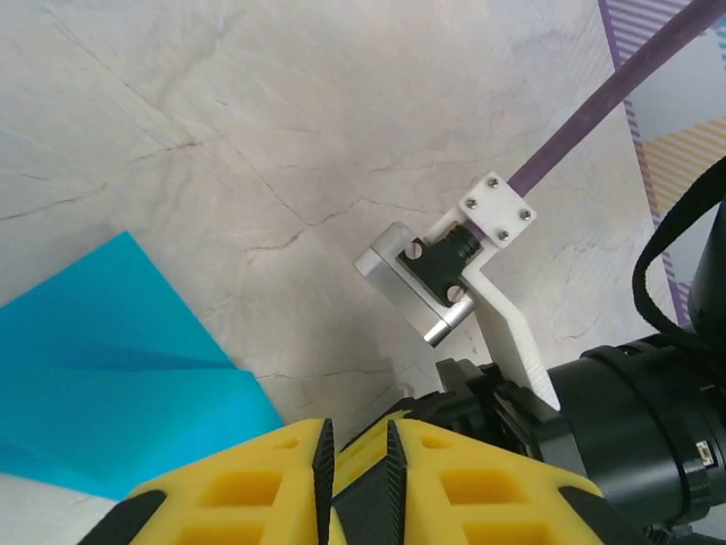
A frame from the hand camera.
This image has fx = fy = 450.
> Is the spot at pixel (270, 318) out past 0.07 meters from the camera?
yes
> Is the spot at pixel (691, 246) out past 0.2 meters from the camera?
yes
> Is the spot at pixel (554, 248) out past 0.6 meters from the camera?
no
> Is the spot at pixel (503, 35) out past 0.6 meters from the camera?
no
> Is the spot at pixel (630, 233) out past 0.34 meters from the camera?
yes
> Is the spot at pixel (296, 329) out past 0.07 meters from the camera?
yes
